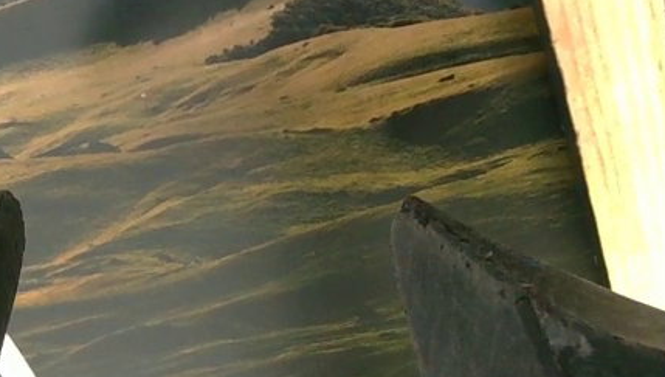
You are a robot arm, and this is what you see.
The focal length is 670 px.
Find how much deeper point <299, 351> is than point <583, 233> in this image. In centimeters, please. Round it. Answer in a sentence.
The extra depth of point <299, 351> over point <583, 233> is 4 centimetres.

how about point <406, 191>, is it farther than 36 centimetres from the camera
No

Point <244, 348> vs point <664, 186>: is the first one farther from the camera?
Yes

